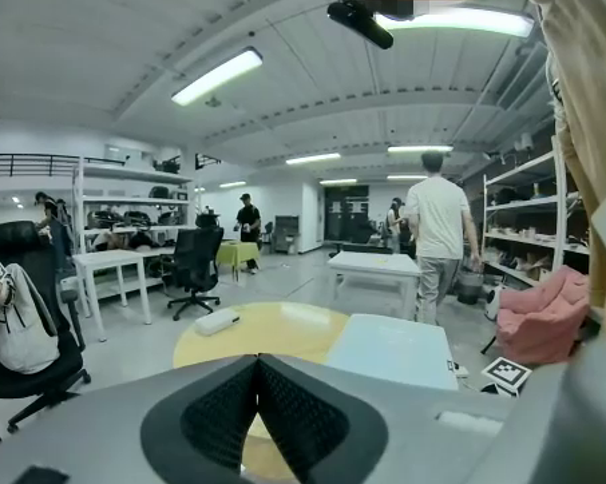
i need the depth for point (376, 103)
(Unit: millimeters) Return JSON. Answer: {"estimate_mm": 2671}
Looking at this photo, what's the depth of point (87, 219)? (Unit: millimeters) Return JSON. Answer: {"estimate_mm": 1633}
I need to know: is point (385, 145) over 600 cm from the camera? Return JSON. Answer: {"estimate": false}
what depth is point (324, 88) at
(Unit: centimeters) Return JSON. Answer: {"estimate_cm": 252.8}
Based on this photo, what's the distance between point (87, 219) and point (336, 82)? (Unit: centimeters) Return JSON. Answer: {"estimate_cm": 370.5}
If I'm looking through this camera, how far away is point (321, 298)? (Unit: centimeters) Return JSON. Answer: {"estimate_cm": 292.4}
